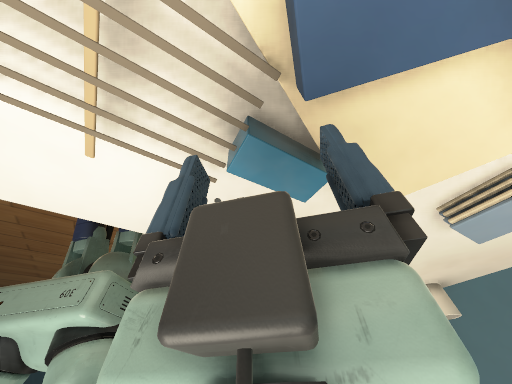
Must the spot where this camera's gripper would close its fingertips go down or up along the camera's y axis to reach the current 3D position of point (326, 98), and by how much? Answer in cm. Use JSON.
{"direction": "up", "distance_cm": 7.2}

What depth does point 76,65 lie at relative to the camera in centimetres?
20.0

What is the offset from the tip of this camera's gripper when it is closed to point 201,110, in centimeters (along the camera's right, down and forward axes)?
(-7.0, -7.1, 8.2)

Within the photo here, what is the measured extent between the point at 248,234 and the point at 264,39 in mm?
192

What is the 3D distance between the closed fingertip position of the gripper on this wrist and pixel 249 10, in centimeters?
12.0

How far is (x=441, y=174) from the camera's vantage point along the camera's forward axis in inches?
11.61

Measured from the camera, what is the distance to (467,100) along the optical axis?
21.7 cm

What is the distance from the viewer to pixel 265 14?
0.525 feet

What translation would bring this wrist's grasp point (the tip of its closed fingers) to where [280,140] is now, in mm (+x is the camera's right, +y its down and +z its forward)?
(28, -36, 87)

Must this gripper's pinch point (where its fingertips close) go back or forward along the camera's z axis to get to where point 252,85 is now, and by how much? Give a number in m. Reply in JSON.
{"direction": "forward", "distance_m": 0.065}

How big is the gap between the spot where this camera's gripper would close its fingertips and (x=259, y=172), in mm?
91

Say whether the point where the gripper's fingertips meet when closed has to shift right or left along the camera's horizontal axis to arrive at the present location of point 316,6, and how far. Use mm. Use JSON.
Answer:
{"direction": "right", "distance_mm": 38}

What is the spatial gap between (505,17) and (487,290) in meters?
1.259

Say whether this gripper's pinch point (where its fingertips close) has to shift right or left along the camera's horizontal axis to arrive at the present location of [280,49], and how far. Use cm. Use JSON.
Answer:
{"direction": "right", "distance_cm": 2.0}

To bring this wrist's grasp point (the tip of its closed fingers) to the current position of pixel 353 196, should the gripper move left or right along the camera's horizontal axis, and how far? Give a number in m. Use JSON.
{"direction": "right", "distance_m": 0.043}

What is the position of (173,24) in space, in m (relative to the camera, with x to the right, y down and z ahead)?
(-0.077, -0.157, 0.181)

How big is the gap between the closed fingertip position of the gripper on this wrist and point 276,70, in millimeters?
87

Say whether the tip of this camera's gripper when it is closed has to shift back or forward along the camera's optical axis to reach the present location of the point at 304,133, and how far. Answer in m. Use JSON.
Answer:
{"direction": "forward", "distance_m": 0.109}

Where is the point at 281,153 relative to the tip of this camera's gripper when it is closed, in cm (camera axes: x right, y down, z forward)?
(2.7, -1.6, 7.2)

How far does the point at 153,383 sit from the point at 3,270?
3.536m
